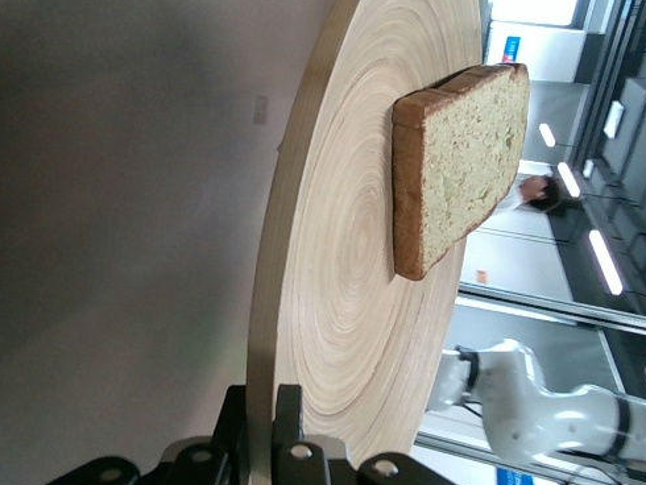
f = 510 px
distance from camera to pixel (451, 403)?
910 millimeters
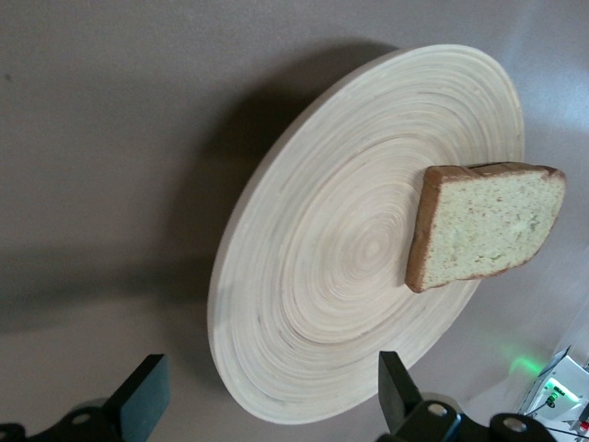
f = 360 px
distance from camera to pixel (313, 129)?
174 millimeters
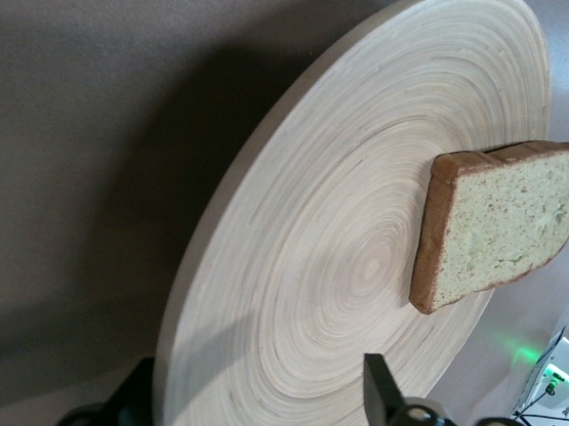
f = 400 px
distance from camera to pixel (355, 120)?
162 millimeters
